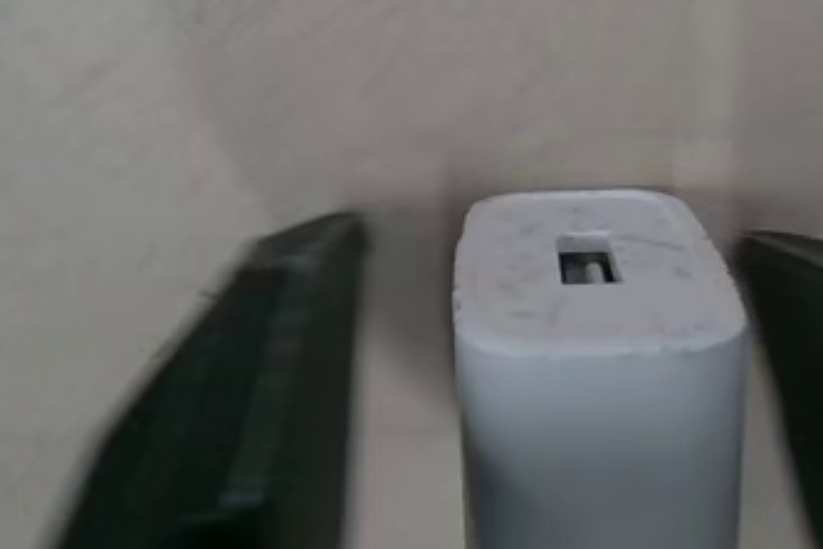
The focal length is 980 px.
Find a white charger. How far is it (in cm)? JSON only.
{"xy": [601, 317], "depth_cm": 8.1}
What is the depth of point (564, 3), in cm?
9.9
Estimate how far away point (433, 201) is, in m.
0.106
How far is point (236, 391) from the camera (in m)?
0.070
